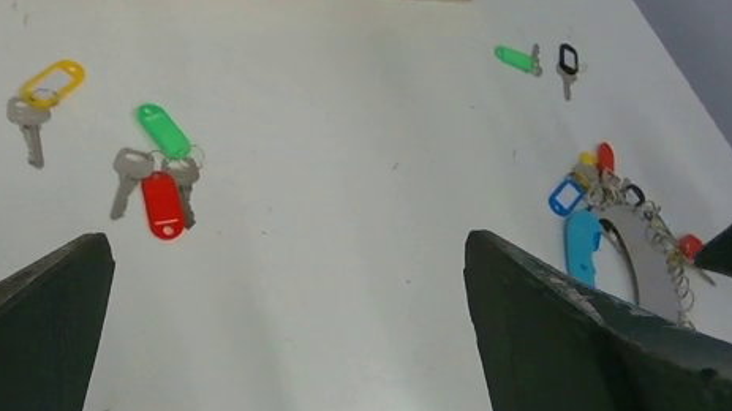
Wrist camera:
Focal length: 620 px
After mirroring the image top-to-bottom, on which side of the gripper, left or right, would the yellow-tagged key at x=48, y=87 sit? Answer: left
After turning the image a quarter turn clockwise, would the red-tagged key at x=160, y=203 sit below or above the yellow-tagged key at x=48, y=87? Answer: below
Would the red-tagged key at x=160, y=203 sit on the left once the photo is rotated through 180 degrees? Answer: no
